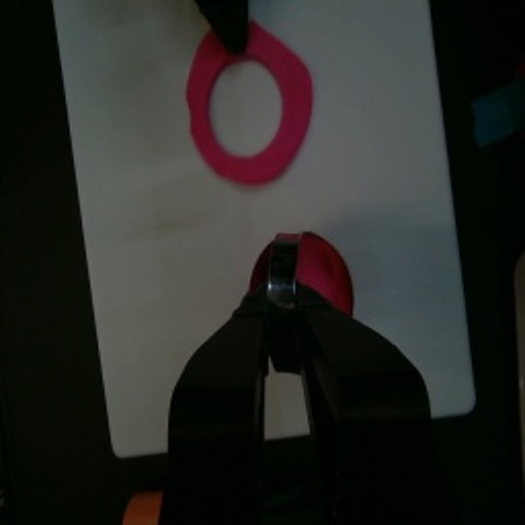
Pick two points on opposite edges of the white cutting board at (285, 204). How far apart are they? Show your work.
Physical size ≈ 24.8 cm
Opposite edges: (84, 229), (448, 184)
Size in pixels = √((448 − 84)² + (229 − 184)²) = 367 px
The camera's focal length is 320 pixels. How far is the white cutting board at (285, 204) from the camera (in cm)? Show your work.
Depth = focal length × physical size ÷ size in pixels = 320 × 24.8 ÷ 367 = 21.6 cm
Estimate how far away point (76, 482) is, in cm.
24.4
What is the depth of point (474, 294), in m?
0.195
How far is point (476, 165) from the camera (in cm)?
19.2
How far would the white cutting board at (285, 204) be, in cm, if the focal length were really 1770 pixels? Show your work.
Depth = focal length × physical size ÷ size in pixels = 1770 × 24.8 ÷ 367 = 119.6 cm
